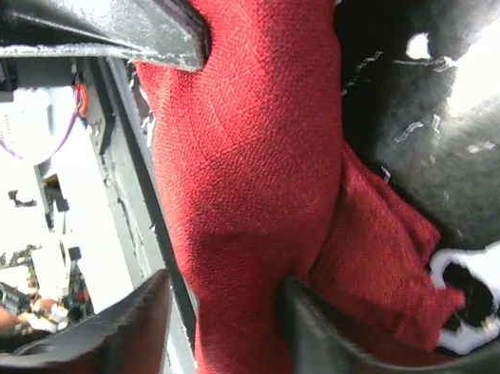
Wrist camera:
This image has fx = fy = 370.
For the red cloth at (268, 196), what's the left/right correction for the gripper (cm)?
Right: 1.2 cm.
